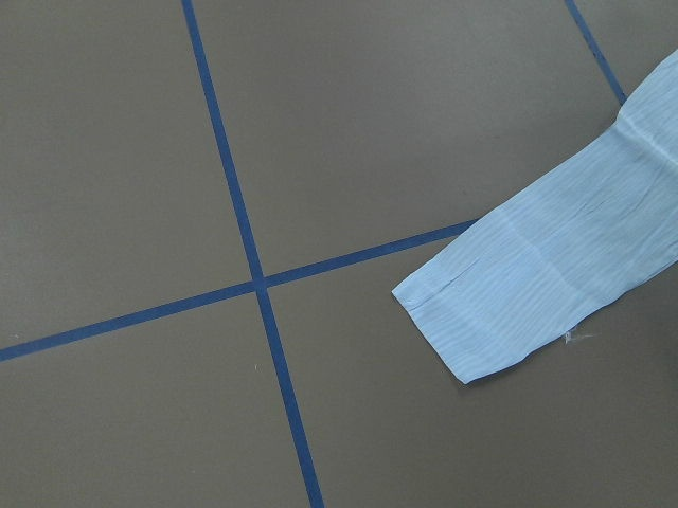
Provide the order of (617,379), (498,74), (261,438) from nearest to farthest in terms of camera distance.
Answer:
(261,438) < (617,379) < (498,74)

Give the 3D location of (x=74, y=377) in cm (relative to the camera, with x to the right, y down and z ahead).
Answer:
(-21.4, 9.7, 39.8)

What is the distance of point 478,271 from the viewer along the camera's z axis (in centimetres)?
43.7

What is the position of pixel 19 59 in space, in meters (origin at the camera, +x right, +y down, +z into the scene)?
(-0.316, -0.195, 0.484)

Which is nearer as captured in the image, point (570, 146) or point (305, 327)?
point (305, 327)

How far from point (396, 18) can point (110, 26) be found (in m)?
0.294

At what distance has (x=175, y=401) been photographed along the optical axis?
0.395 meters

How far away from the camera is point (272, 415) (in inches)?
15.57

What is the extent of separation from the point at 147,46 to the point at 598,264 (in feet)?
1.579

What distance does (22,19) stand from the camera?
49.8 centimetres

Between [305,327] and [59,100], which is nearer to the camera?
[305,327]

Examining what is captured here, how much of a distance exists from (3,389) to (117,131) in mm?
244

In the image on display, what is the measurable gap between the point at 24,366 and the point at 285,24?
0.401 metres

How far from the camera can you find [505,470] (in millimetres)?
390

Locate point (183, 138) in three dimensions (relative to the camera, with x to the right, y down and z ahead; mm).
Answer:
(-147, -112, 466)

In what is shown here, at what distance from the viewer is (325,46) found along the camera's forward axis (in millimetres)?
503

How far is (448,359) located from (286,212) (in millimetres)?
192

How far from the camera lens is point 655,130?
1.596ft

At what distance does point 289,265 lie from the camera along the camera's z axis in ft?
1.422

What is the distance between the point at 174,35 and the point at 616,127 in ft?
1.483

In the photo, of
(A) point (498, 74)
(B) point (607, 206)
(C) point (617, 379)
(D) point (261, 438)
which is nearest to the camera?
(D) point (261, 438)

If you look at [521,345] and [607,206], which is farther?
[607,206]

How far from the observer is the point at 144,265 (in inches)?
16.85
